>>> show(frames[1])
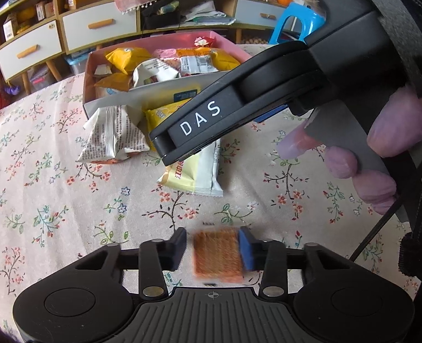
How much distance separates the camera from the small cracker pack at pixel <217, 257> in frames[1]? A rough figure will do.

Approx. 136 mm

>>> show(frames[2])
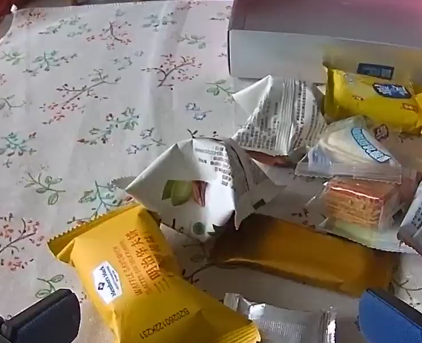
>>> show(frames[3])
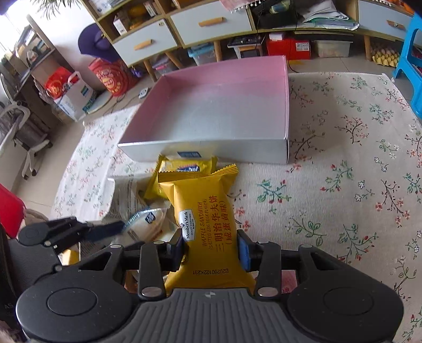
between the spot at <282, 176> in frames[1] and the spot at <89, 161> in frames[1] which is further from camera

The spot at <282, 176> in frames[1]

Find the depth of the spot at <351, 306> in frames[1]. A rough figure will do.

Approx. 42 mm

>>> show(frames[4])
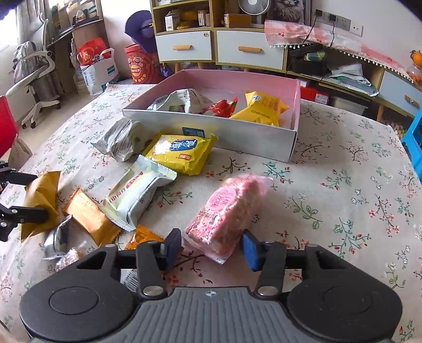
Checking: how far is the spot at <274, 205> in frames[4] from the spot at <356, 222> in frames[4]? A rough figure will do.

Approx. 97 mm

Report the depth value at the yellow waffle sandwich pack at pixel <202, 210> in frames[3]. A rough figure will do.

Approx. 128 mm

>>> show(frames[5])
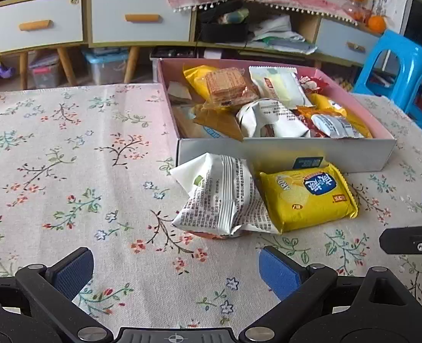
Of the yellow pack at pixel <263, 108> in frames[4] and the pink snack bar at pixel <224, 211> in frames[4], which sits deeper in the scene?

The yellow pack

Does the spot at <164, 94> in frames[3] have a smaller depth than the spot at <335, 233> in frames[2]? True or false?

False

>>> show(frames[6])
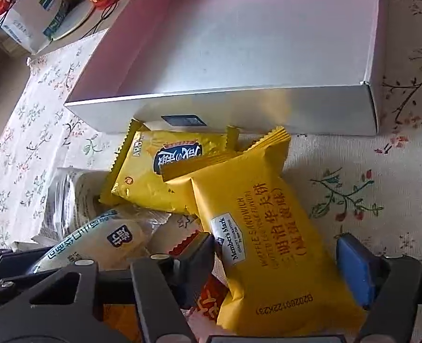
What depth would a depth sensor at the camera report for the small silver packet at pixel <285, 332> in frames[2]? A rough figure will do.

Approx. 195 mm

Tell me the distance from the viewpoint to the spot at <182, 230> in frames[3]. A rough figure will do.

Approx. 122 mm

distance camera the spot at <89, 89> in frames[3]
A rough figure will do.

Approx. 1376 mm

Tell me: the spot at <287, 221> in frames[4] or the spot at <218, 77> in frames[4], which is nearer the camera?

The spot at <287, 221> in frames[4]

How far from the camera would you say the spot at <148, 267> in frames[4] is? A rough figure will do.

Approx. 70 mm

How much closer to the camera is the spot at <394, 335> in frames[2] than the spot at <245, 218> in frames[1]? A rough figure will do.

76 mm

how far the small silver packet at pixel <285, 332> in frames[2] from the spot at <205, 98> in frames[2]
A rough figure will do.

Approx. 214 mm

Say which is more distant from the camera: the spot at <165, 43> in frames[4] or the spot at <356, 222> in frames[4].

The spot at <165, 43> in frames[4]

